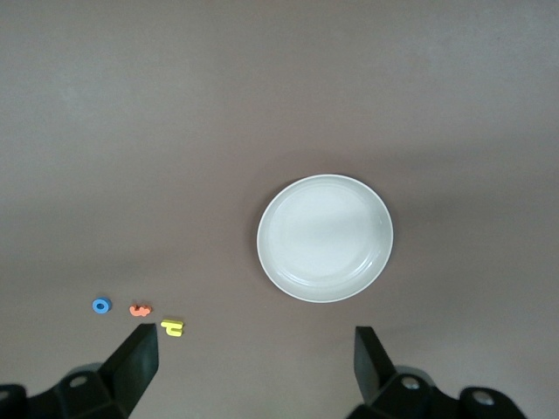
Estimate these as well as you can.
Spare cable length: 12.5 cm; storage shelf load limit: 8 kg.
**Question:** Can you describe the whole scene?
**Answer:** A round, pale plate sits on a plain greyish-beige surface, seen from above. To its lower left are three small pieces: a blue ring, an orange piece and a yellow piece. Two black gripper parts reach in from the bottom edge.

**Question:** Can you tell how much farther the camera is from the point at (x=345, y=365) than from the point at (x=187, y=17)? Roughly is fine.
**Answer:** Around 15 centimeters, I think.

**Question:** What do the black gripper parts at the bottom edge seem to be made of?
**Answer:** Black metal or hard plastic

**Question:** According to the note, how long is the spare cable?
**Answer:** 12.5 cm

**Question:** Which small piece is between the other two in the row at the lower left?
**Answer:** The orange piece is between the blue ring and the yellow piece.

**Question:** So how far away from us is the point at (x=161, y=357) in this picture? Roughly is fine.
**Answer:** The point at (x=161, y=357) sits about 56 centimeters away.

